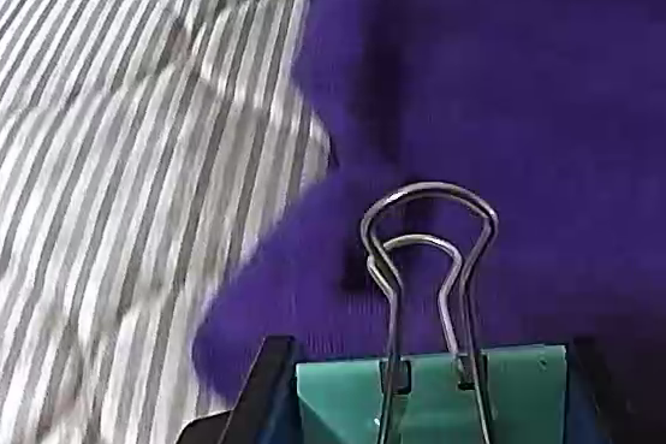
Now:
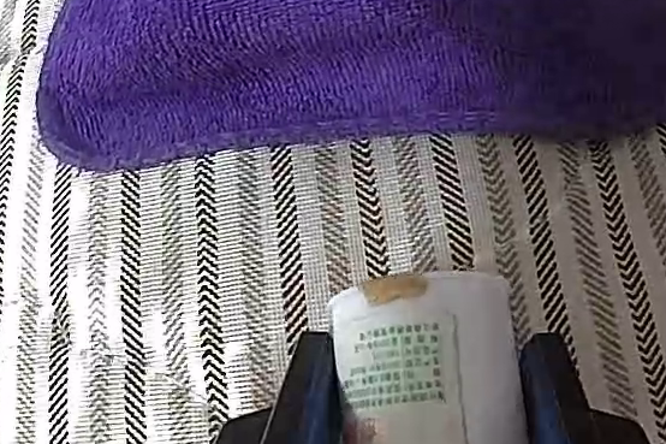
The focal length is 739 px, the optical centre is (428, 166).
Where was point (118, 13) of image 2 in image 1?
[281, 313]
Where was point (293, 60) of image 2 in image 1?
hidden
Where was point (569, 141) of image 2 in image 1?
hidden
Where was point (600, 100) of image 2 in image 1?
hidden
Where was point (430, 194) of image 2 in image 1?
out of view
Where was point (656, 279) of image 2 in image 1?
out of view
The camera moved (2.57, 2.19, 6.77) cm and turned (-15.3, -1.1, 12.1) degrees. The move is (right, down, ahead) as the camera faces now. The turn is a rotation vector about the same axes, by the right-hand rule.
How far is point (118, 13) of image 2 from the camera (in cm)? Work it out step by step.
Match in image 1: (281, 313)
Lens distortion: too large to triangulate
Depth ≈ 11.9 cm
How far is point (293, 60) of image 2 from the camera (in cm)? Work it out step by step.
Match in image 1: hidden, so can't triangulate
Depth ≈ 12.6 cm
